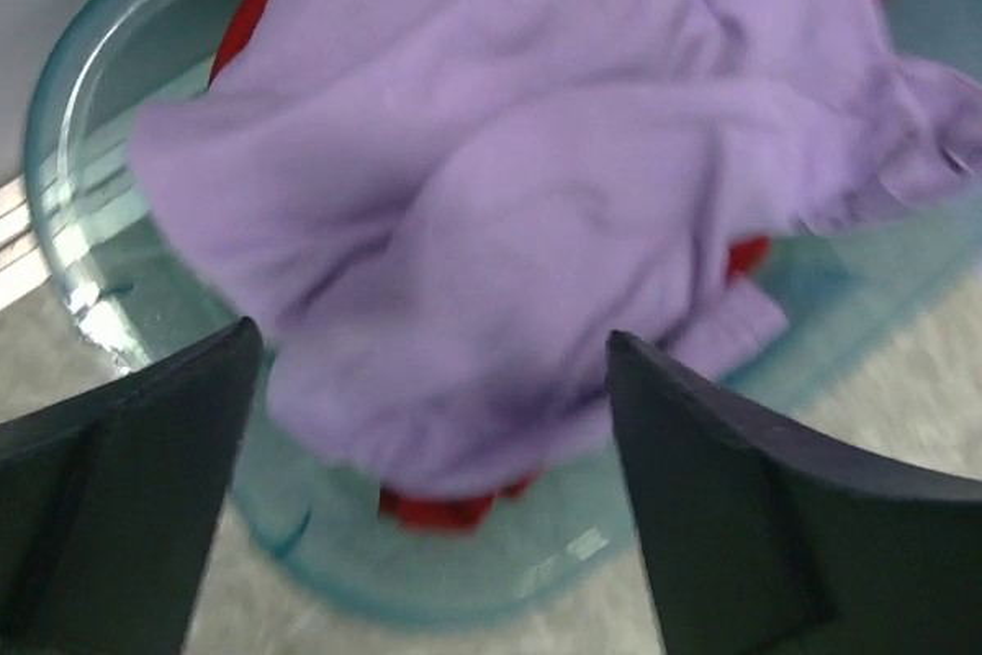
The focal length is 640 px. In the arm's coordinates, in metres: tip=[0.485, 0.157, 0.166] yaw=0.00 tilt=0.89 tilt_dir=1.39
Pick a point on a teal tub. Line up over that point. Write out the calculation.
Teal tub: at (82, 82)
Spot straight below the gripper: (396, 318)
Error right in the picture: about -0.097 m
Error up in the picture: about 0.072 m
Picture right, in the arm's axes = (cos(yaw), sin(yaw)) = (cos(0.00), sin(0.00)) = (1.000, 0.000)
Picture up, in the arm's axes = (-sin(yaw), cos(yaw)) = (0.000, 1.000)
Move = error right * picture right + error up * picture up = -0.097 * (1.000, 0.000) + 0.072 * (0.000, 1.000) = (-0.097, 0.072) m
Goal = tip + move = (0.485, 0.157) + (-0.097, 0.072) = (0.388, 0.229) m
Length of the move = sqrt((-0.097)^2 + 0.072^2) = 0.121 m
Already lined up (within 0.02 m)? 0.121 >= 0.02, so no
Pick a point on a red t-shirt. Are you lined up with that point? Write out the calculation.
Red t-shirt: at (450, 505)
Spot straight below the gripper: (396, 318)
Error right in the picture: about 0.026 m
Error up in the picture: about -0.075 m
Picture right, in the arm's axes = (cos(yaw), sin(yaw)) = (cos(0.00), sin(0.00)) = (1.000, 0.000)
Picture up, in the arm's axes = (-sin(yaw), cos(yaw)) = (0.000, 1.000)
Move = error right * picture right + error up * picture up = 0.026 * (1.000, 0.000) + (-0.075) * (0.000, 1.000) = (0.026, -0.075) m
Goal = tip + move = (0.485, 0.157) + (0.026, -0.075) = (0.511, 0.082) m
Length of the move = sqrt(0.026^2 + (-0.075)^2) = 0.079 m
Lined up (within 0.02 m)? 0.079 >= 0.02, so no
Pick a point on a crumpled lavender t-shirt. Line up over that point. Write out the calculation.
Crumpled lavender t-shirt: at (557, 148)
Spot straight below the gripper: (396, 318)
Error right in the picture: about 0.052 m
Error up in the picture: about 0.056 m
Picture right, in the arm's axes = (cos(yaw), sin(yaw)) = (cos(0.00), sin(0.00)) = (1.000, 0.000)
Picture up, in the arm's axes = (-sin(yaw), cos(yaw)) = (0.000, 1.000)
Move = error right * picture right + error up * picture up = 0.052 * (1.000, 0.000) + 0.056 * (0.000, 1.000) = (0.052, 0.056) m
Goal = tip + move = (0.485, 0.157) + (0.052, 0.056) = (0.537, 0.213) m
Length of the move = sqrt(0.052^2 + 0.056^2) = 0.076 m
Already lined up (within 0.02 m)? 0.076 >= 0.02, so no
